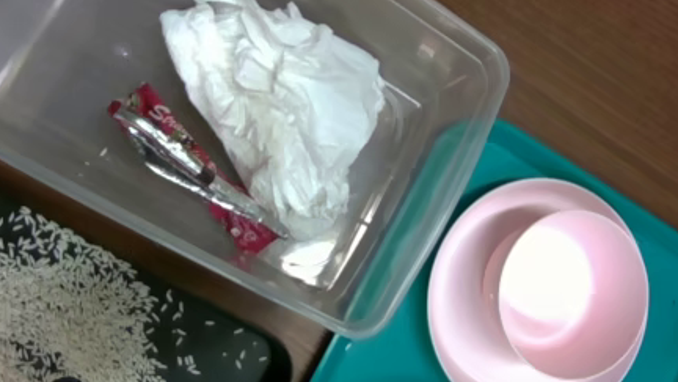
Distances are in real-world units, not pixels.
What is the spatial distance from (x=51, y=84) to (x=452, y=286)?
31.0cm

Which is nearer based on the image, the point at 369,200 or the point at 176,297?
the point at 176,297

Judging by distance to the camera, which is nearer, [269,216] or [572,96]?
[269,216]

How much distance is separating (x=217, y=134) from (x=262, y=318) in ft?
0.429

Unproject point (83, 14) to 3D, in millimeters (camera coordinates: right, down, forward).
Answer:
(-169, -116, 343)

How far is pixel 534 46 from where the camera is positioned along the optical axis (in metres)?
0.419

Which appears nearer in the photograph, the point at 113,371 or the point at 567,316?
the point at 113,371

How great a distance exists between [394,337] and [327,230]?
95mm

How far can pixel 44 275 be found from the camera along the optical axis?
12.82 inches

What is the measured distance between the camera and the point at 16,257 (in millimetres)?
323

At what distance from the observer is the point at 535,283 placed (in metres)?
0.397

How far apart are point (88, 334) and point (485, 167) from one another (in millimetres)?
308

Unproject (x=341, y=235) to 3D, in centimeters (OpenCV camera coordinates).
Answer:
(0.2, 3.2, 37.2)

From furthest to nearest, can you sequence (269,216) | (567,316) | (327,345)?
(567,316) > (327,345) > (269,216)

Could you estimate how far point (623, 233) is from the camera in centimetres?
38.3

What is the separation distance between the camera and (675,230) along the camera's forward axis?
418 millimetres

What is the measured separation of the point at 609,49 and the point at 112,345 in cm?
44.9

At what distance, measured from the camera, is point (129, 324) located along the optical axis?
334 millimetres

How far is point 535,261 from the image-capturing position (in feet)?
1.305

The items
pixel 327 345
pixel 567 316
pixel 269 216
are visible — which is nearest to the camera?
pixel 269 216

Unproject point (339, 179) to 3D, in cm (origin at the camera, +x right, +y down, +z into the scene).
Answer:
(0.0, -0.7, 34.3)

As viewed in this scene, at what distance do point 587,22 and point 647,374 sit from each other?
298 mm

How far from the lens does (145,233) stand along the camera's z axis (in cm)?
25.5
